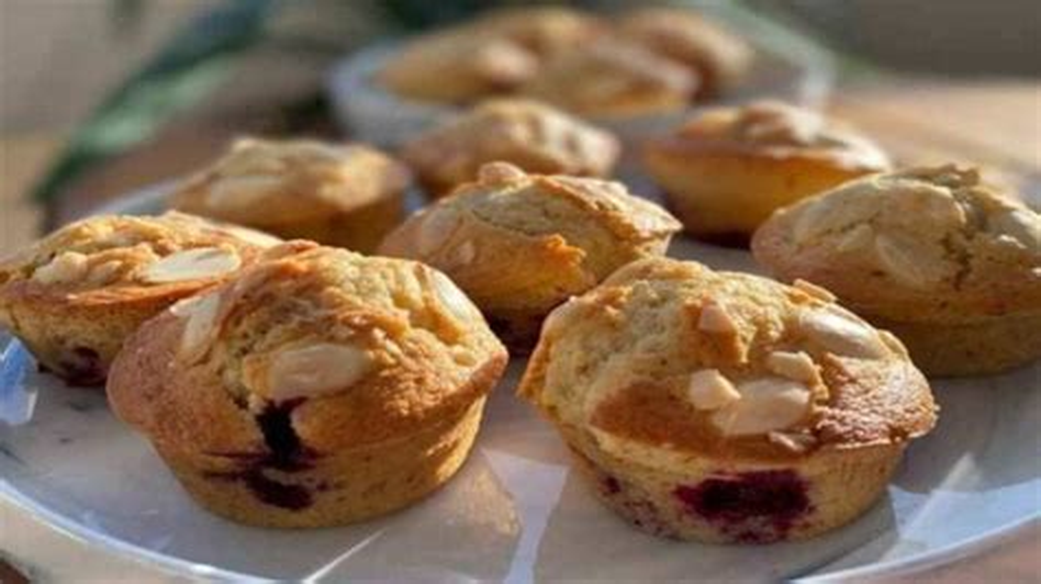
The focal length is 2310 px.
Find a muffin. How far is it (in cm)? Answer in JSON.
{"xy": [725, 400], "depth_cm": 38.5}
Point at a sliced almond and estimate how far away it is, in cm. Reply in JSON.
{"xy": [315, 372], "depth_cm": 39.5}
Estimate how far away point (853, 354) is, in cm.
40.3
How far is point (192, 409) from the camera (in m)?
0.40
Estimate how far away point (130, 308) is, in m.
0.44
